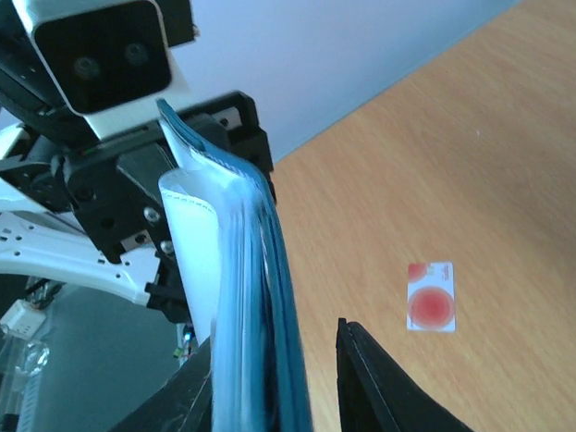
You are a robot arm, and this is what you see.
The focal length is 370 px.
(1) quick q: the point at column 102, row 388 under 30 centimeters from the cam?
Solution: No.
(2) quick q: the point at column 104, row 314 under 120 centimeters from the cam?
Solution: Yes.
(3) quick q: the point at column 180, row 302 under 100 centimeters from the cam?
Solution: Yes.
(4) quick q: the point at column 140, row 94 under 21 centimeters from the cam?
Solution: Yes.
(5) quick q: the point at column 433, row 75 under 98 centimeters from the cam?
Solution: Yes.
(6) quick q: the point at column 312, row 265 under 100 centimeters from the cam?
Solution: Yes.
